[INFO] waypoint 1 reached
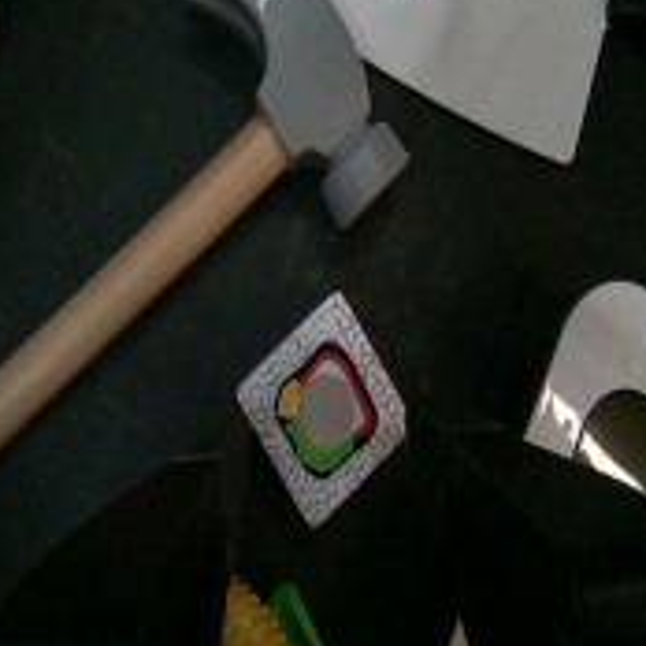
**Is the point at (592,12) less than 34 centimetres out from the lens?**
Yes

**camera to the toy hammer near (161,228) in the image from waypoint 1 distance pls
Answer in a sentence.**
The camera is separated from the toy hammer near (161,228) in the image from waypoint 1 by 16.2 centimetres.

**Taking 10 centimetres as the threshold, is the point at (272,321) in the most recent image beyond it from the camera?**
Yes

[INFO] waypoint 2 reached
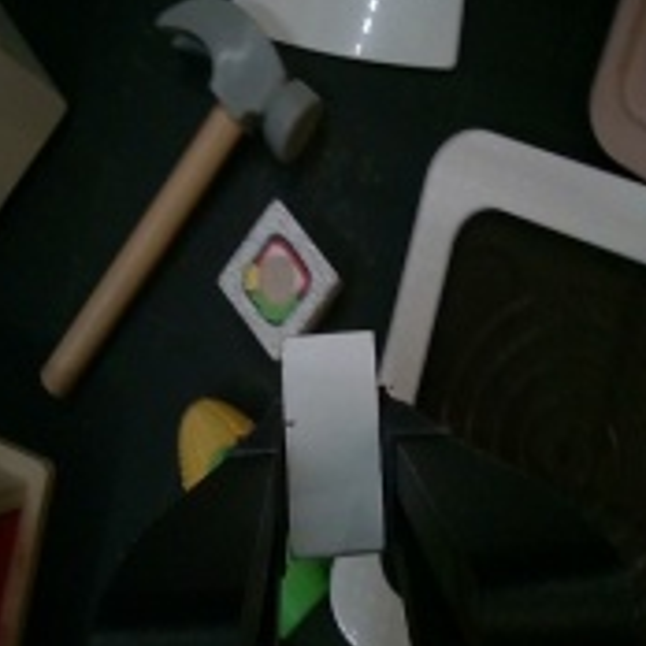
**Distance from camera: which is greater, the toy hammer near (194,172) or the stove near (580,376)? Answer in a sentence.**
Seen from the camera, of the toy hammer near (194,172) and the stove near (580,376) the further one is the toy hammer.

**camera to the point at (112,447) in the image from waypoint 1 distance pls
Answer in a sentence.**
The point at (112,447) in the image from waypoint 1 lies at roughly 17.6 centimetres from the camera.

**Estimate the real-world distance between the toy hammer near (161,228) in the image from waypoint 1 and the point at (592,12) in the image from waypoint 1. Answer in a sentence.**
The distance from the toy hammer near (161,228) in the image from waypoint 1 to the point at (592,12) in the image from waypoint 1 is 14.6 centimetres.

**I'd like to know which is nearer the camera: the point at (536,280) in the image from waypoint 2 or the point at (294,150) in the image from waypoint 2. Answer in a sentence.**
From the camera's viewpoint, the closer of the point at (536,280) in the image from waypoint 2 and the point at (294,150) in the image from waypoint 2 is the point at (536,280) in the image from waypoint 2.

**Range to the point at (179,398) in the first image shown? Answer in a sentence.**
The point at (179,398) in the first image shown is at a depth of 17.8 centimetres.

